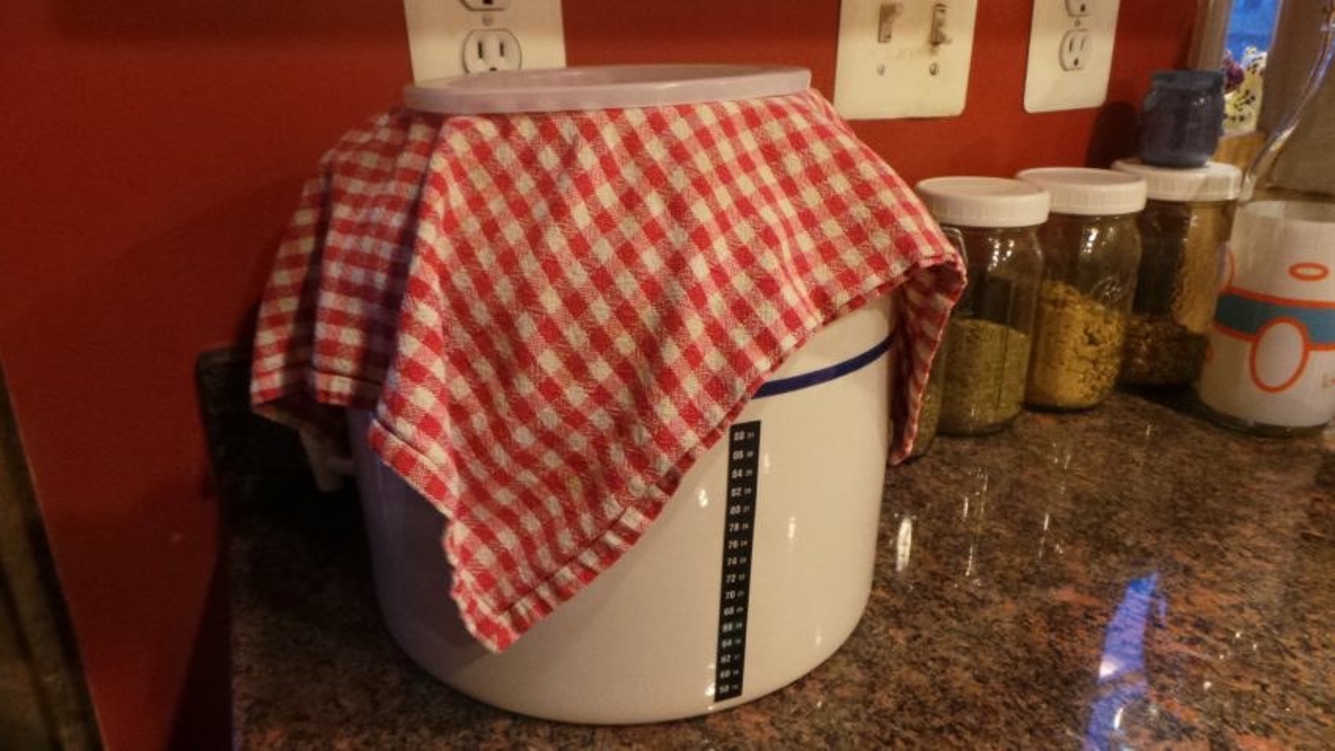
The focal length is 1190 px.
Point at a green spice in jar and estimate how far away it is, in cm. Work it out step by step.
Location: (987, 297)
Edges: (983, 432), (993, 178)
Apparent size = √((993 - 983)² + (432 - 178)²) = 254 px
Actual size ≈ 19.4 cm
Distance = focal length × actual size / apparent size = 1190 × 19.4 / 254 = 90.9 cm
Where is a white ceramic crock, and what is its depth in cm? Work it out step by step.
Location: (676, 561)
Edges: (421, 665), (883, 472)
Apparent size = √((883 - 421)² + (665 - 472)²) = 501 px
Actual size ≈ 24.7 cm
Distance = focal length × actual size / apparent size = 1190 × 24.7 / 501 = 58.7 cm
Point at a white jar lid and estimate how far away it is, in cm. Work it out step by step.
Location: (983, 201)
Edges: (918, 194), (1046, 208)
Apparent size = √((1046 - 918)² + (208 - 194)²) = 129 px
Actual size ≈ 9.2 cm
Distance = focal length × actual size / apparent size = 1190 × 9.2 / 129 = 84.9 cm
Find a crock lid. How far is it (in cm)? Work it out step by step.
Location: (602, 87)
Edges: (404, 96), (809, 77)
Apparent size = √((809 - 404)² + (96 - 77)²) = 405 px
Actual size ≈ 18.3 cm
Distance = focal length × actual size / apparent size = 1190 × 18.3 / 405 = 53.8 cm
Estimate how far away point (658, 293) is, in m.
0.50
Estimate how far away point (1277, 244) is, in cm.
84.7
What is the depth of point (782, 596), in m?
0.60
